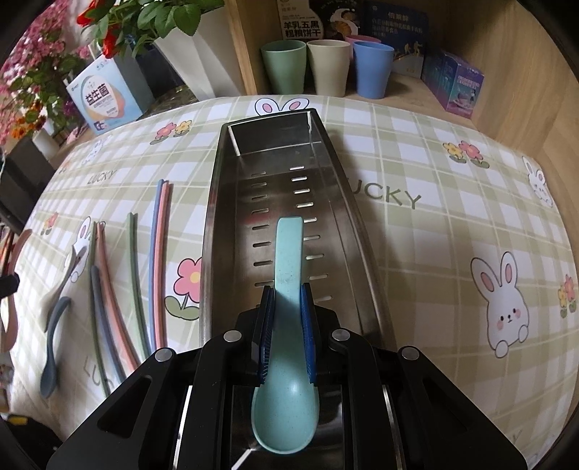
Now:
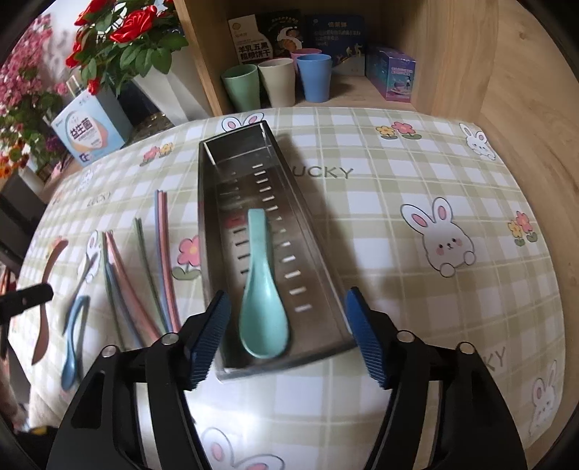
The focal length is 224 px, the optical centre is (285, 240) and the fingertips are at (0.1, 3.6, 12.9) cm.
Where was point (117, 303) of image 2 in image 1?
[99, 319]
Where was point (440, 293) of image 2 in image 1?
[489, 377]
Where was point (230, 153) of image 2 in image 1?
[261, 145]
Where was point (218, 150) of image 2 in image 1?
[245, 138]
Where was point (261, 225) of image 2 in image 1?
[294, 255]
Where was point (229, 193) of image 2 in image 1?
[254, 200]
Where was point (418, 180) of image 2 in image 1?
[489, 224]
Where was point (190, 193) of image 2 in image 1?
[202, 192]
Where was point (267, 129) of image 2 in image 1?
[317, 119]
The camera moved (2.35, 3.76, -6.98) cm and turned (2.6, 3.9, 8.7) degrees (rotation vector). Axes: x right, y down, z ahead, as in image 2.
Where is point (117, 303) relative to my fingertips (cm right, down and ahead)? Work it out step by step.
In image 1: (99, 319)
Lens distortion: too large to triangulate
Estimated depth ≈ 20.6 cm
Right of the camera ≈ -20.3 cm
Down from the camera ≈ 7.6 cm
From the fingertips = (right, down, depth) − fingertips = (-20.3, 7.6, 20.6) − (0.1, 3.6, 12.9) = (-20.4, 4.0, 7.7) cm
Between the fingers? no
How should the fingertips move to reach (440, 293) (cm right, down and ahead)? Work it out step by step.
In image 1: (489, 377)
Lens distortion: too large to triangulate
Estimated depth ≈ 16.8 cm
Right of the camera ≈ 14.4 cm
Down from the camera ≈ 5.0 cm
From the fingertips = (right, down, depth) − fingertips = (14.4, 5.0, 16.8) − (0.1, 3.6, 12.9) = (14.3, 1.4, 3.9) cm
Between the fingers? no
